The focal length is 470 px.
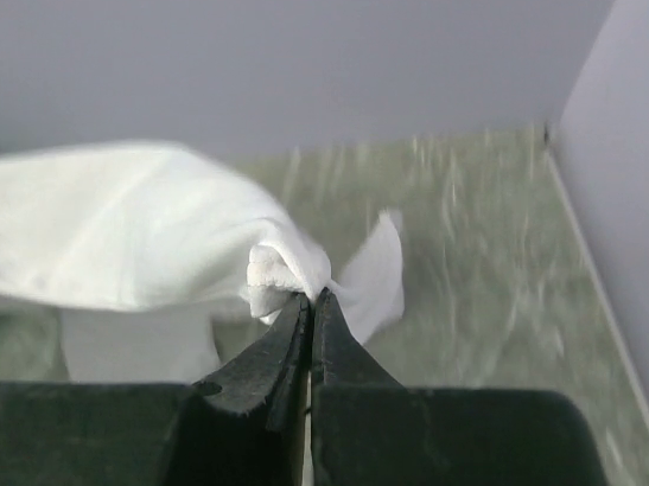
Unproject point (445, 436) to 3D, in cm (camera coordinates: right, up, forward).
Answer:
(0.8, -1.3, 3.1)

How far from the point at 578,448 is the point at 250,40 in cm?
53.5

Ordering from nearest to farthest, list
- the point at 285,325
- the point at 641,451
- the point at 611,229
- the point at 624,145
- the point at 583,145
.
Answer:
the point at 285,325, the point at 641,451, the point at 624,145, the point at 611,229, the point at 583,145

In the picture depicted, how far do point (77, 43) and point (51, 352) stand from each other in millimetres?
348

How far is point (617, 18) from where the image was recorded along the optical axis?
0.481 metres

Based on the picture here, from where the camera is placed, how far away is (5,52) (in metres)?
0.498

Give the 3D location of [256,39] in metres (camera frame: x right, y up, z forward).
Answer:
(-0.073, 0.219, 0.502)

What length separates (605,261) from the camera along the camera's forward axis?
1.760ft

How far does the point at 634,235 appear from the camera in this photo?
0.487m

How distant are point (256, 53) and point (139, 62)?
13.0 cm

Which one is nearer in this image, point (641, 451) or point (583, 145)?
point (641, 451)

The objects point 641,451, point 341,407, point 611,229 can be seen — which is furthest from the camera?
point 611,229

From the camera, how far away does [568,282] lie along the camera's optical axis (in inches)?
20.53

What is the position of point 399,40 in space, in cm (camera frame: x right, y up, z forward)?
(8.3, 22.3, 51.3)

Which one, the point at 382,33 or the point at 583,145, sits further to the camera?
the point at 583,145

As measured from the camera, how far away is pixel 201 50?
0.509 m

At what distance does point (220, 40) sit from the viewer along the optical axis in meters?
0.500

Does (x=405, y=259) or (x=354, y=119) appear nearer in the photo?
(x=405, y=259)

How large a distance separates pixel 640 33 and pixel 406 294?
1.155ft

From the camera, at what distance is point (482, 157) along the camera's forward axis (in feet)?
2.022

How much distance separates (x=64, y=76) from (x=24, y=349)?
320 mm

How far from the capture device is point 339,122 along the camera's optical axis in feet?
2.014

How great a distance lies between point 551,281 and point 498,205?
0.370 feet
